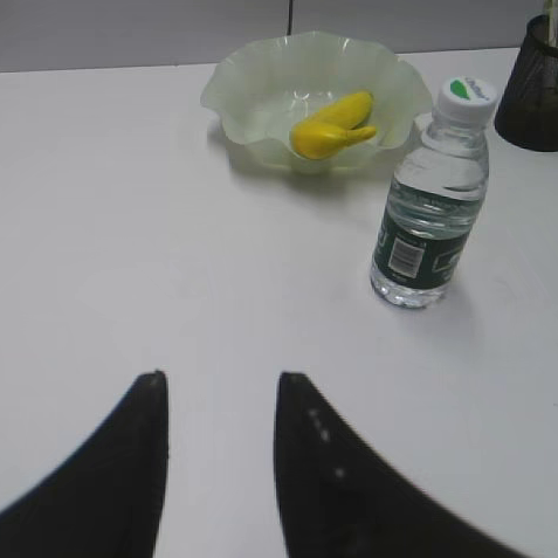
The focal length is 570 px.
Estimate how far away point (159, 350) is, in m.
0.425
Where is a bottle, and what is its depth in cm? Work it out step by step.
Pixel: (439, 181)
Opposite edges: (393, 177), (481, 206)
Span in the image = √((481 - 393)² + (206 - 177)²) = 93 px
Real span ≈ 5.8 cm
Distance = focal length · real span / span in the image = 570 · 5.8 / 93 = 35.5 cm
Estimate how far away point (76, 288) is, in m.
0.470
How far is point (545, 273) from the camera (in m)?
0.460
